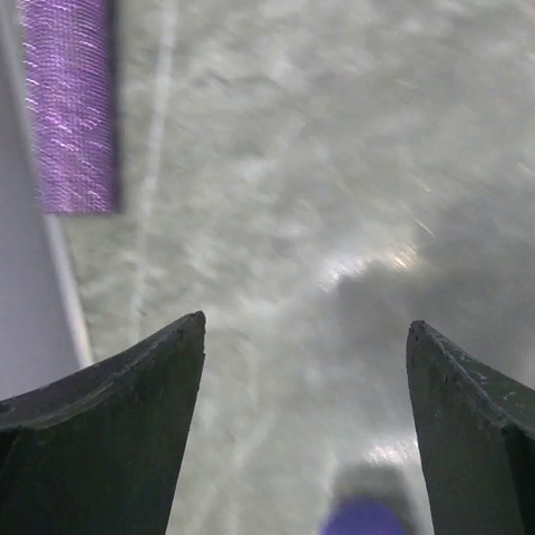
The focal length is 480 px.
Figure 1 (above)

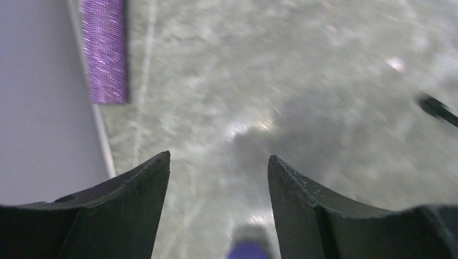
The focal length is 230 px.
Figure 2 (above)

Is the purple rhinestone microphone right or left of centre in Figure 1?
left
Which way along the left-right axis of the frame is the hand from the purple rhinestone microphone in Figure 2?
right
